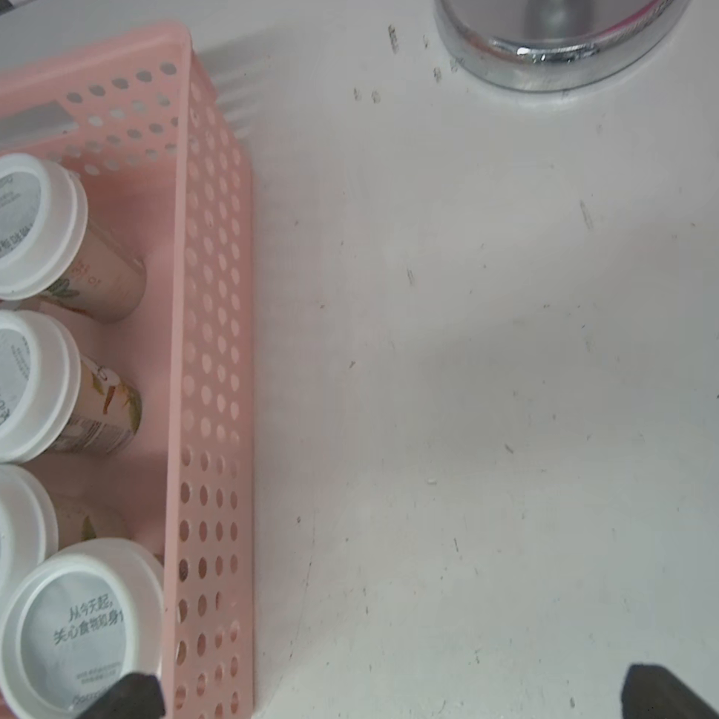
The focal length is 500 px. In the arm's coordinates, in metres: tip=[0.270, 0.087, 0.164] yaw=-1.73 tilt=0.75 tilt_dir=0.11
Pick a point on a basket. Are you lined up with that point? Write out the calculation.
Basket: pixel (212, 369)
Where the gripper would land if lowered vertically: (434, 598)
Error right in the image ≈ -0.101 m
Error up in the image ≈ 0.100 m
Image right, in the arm's axes = (cos(yaw), sin(yaw)) = (cos(-1.73), sin(-1.73)) = (-0.159, -0.987)
Image up, in the arm's axes = (-sin(yaw), cos(yaw)) = (0.987, -0.159)
Move = error right × image right + error up × image up = -0.101 × (-0.159, -0.987) + 0.100 × (0.987, -0.159) = (0.115, 0.084) m
New position = tip + move = (0.270, 0.087) + (0.115, 0.084) = (0.385, 0.171) m
Length of the move = √(0.115² + 0.084²) = 0.142 m
Lined up (within 0.02 m)? 0.142 ≥ 0.02, so no
